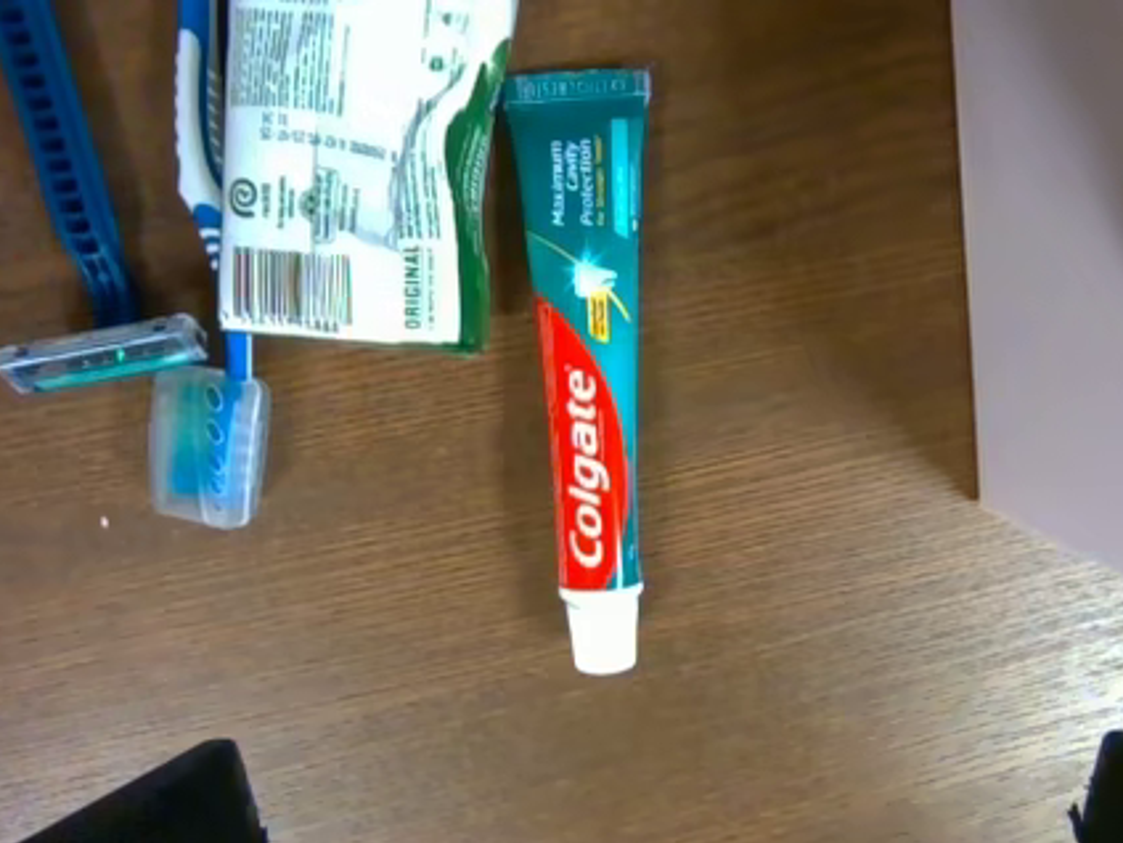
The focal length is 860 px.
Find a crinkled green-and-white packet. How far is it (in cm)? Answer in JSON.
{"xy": [345, 173], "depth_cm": 17.5}
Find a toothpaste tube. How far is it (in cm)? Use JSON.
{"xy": [584, 372], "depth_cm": 20.2}
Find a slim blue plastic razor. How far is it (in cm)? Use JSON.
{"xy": [64, 197], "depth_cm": 19.0}
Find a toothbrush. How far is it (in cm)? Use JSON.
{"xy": [207, 436], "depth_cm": 19.4}
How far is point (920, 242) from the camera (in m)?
0.225
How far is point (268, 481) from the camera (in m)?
0.216
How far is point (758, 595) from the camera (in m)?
0.238
